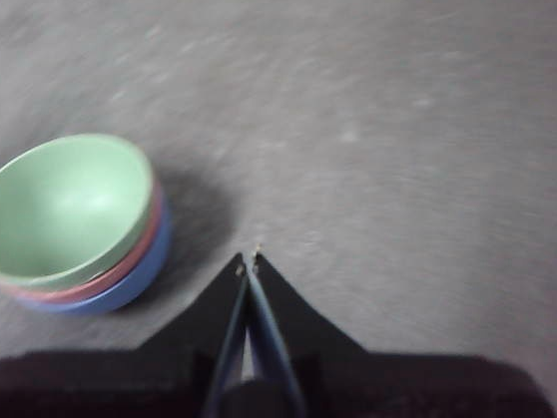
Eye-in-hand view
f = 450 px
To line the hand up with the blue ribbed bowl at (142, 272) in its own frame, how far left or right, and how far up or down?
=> 88 mm left; 139 mm down
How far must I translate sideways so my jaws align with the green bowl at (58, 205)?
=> 183 mm left
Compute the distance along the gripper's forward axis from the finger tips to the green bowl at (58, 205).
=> 282 mm
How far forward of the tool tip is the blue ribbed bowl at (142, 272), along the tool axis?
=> 207 mm
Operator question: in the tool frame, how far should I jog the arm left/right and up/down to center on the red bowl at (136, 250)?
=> 88 mm left; 111 mm down
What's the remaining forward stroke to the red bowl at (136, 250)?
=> 196 mm
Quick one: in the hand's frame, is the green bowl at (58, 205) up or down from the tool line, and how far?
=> 110 mm down
